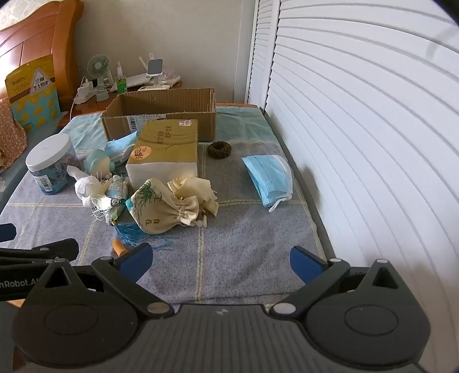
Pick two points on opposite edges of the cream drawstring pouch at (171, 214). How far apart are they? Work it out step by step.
Physical size ≈ 8.1 cm
Opposite edges: (130, 196), (194, 224)
Apparent size = sqrt((194 - 130)^2 + (224 - 196)^2) = 70 px
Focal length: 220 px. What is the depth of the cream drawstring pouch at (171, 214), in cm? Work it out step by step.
Distance = focal length * physical size / apparent size = 220 * 8.1 / 70 = 25.5 cm
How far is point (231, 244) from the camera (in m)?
0.250
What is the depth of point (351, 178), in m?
0.224
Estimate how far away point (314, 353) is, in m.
0.037
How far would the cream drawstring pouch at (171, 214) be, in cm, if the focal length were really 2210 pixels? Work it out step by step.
Distance = focal length * physical size / apparent size = 2210 * 8.1 / 70 = 255.7 cm
